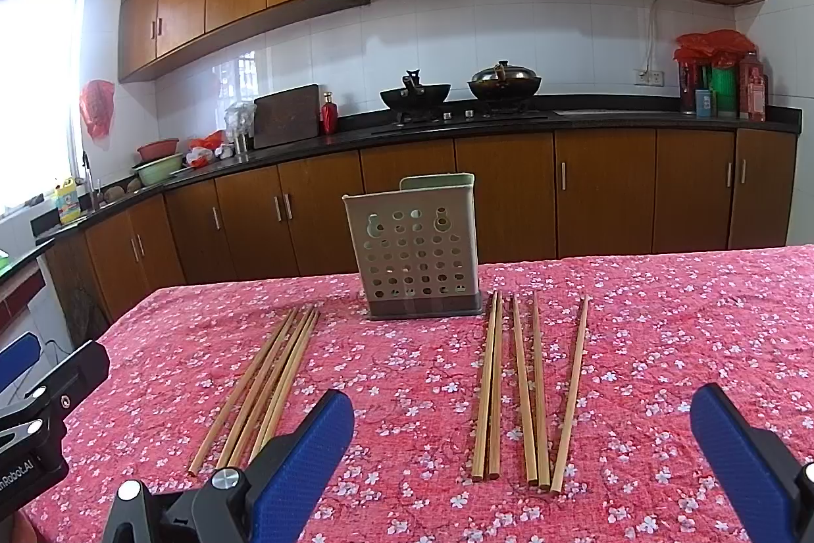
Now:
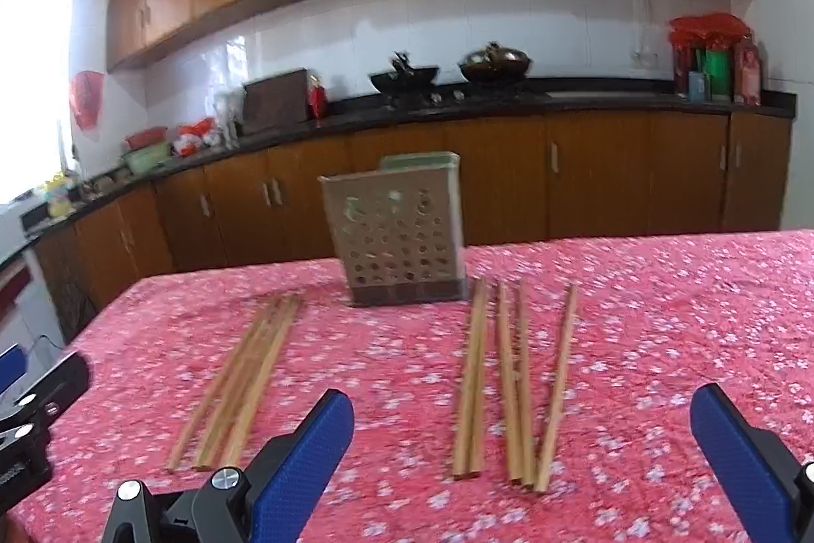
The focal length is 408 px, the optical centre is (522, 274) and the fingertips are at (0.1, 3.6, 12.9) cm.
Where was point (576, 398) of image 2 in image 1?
[588, 406]
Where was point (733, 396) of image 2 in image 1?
[736, 402]
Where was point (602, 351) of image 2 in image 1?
[612, 362]
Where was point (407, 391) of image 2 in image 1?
[426, 399]
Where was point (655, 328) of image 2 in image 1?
[662, 341]
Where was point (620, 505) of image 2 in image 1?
[630, 504]
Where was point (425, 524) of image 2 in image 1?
[446, 523]
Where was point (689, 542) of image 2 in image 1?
[695, 538]
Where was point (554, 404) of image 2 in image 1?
[567, 411]
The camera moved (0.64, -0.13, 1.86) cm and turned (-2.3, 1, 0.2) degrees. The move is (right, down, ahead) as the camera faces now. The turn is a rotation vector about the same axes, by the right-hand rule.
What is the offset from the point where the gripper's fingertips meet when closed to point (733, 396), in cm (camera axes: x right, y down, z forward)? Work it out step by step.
In image 1: (736, 402)
Lens distortion: too large to triangulate
Depth ≈ 26.8 cm
Right of the camera ≈ 15.9 cm
Down from the camera ≈ 9.3 cm
From the fingertips = (right, down, depth) - fingertips = (15.9, 9.3, 26.8) - (0.1, 3.6, 12.9) = (15.8, 5.7, 13.9) cm
Would the fingertips close on that exact spot? no
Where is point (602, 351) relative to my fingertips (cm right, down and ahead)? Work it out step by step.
In image 1: (612, 362)
Lens distortion: small
With the camera's turn undone = (612, 362) rotated by (2.3, -1, -0.2) degrees = (604, 344)
Shift in y = 344 - 351 = -7 px, too small to triangulate
Depth ≈ 33.7 cm
Right of the camera ≈ 6.8 cm
Down from the camera ≈ 6.5 cm
From the fingertips = (right, down, depth) - fingertips = (6.8, 6.5, 33.7) - (0.1, 3.6, 12.9) = (6.7, 2.9, 20.8) cm
Would the fingertips close on that exact spot? no
